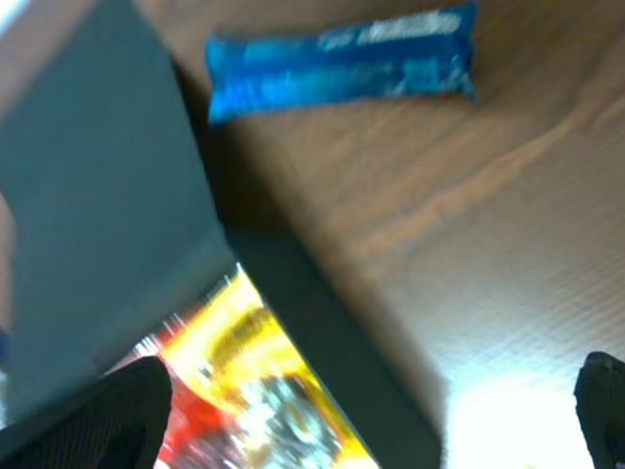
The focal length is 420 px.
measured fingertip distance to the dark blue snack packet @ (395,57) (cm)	19.1
